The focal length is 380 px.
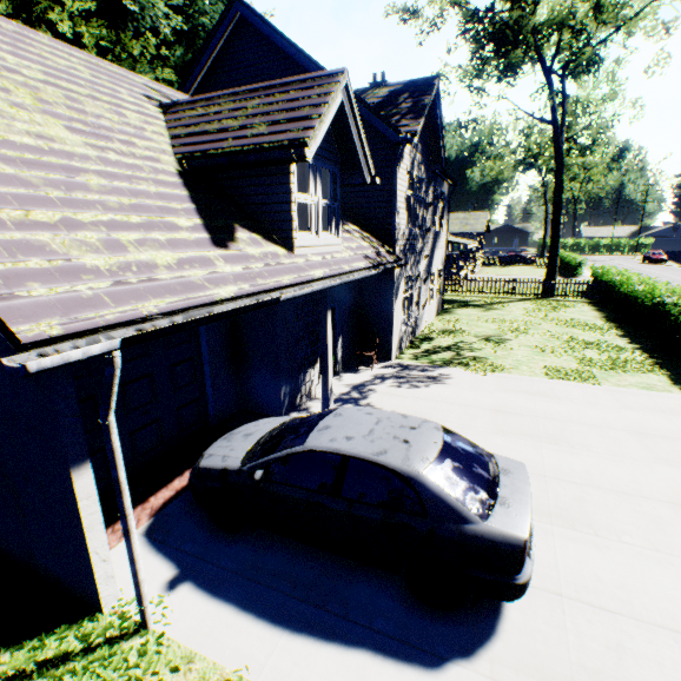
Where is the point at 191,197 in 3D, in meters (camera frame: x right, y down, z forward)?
(-2.36, -2.27, 6.01)

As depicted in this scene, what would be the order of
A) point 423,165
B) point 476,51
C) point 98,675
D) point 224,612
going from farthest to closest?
point 476,51
point 423,165
point 224,612
point 98,675

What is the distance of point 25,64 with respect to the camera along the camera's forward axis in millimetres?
5897

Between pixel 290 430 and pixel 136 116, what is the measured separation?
650 cm

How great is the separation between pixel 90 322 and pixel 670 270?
5703 centimetres

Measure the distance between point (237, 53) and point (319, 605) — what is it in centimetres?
1525

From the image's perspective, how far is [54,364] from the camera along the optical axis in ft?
9.01

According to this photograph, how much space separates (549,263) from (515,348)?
14018 millimetres

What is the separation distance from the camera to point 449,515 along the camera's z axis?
4.13m

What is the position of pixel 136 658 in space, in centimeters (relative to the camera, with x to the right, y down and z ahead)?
(-211, 328, 389)

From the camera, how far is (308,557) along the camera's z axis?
5051 mm

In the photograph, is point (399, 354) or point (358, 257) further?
point (399, 354)

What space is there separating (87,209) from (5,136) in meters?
1.28

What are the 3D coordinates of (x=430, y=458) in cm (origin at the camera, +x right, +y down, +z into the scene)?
(110, 144, 456)

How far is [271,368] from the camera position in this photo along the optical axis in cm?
881

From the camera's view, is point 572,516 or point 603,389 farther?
point 603,389

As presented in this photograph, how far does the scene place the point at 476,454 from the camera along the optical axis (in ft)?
16.5

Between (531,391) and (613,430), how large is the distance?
89.9 inches

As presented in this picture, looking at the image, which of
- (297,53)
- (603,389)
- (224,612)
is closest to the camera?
(224,612)

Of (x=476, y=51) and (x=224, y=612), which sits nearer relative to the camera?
(x=224, y=612)

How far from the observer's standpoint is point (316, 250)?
7.58 metres

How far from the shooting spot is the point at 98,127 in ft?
19.1

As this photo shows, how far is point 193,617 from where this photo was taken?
4.27 metres
